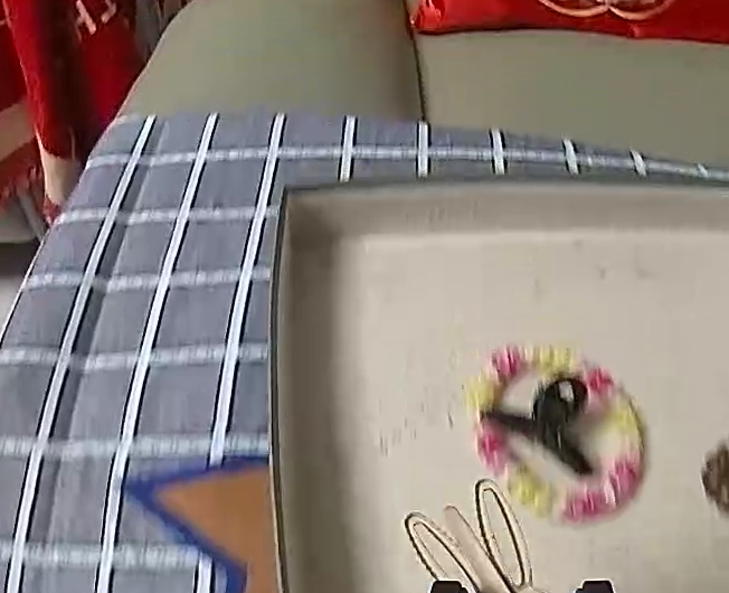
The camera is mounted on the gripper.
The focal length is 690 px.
1. How much more remote from the camera is point (356, 49) than point (268, 134)?
Close to 198 mm.
2. Depth order question: does point (594, 97) come after point (251, 243) going away from the camera? Reply YES or NO.
YES
3. Quick check: how far is point (186, 264) from point (356, 49)?
Close to 328 mm.
4. Which has the larger distance to the camera, point (498, 408) or point (508, 167)?
Farther: point (508, 167)
